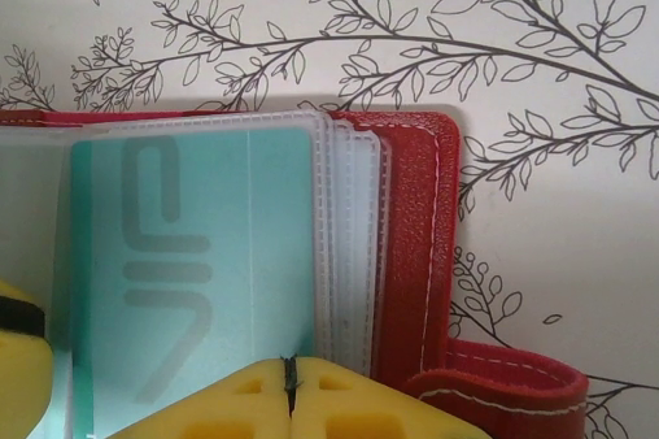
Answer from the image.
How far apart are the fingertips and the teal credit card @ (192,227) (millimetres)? 35
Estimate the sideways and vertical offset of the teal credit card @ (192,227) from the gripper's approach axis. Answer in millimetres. left by 19; up by 23
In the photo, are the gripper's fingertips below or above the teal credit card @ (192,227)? below
